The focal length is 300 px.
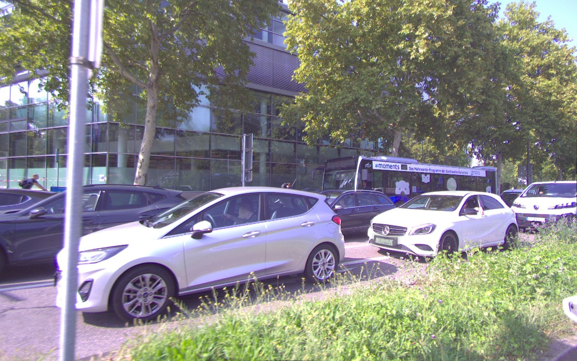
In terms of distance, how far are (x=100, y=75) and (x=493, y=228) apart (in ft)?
26.8

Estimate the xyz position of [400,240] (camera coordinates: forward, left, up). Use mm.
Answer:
(5986, -2227, -1127)

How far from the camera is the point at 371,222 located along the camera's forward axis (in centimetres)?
672

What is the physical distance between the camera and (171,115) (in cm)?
1634

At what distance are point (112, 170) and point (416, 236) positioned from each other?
2010 cm

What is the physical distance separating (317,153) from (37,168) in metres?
27.5

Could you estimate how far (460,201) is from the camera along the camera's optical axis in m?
6.74

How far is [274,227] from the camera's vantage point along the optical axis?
418 cm

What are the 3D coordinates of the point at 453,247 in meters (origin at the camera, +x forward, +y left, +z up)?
(6.17, -3.40, -1.29)

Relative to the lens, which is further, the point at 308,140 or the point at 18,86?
the point at 308,140

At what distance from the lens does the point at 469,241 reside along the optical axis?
257 inches

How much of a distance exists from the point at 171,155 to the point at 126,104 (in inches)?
305

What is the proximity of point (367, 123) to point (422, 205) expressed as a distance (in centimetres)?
1813

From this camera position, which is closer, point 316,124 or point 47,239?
point 47,239

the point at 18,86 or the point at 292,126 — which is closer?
the point at 18,86

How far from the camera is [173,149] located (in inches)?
852

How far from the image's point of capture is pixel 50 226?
501 cm

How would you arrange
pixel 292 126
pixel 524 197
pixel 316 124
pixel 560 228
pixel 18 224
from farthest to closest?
pixel 316 124
pixel 292 126
pixel 524 197
pixel 560 228
pixel 18 224

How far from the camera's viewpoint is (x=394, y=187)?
13.7m

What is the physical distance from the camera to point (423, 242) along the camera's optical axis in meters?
5.80

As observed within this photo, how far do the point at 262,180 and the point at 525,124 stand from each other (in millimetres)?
26829

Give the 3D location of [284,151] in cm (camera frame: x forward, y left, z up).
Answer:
(3894, 77, 392)

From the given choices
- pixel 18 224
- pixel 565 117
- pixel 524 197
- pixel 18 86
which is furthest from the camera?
pixel 565 117
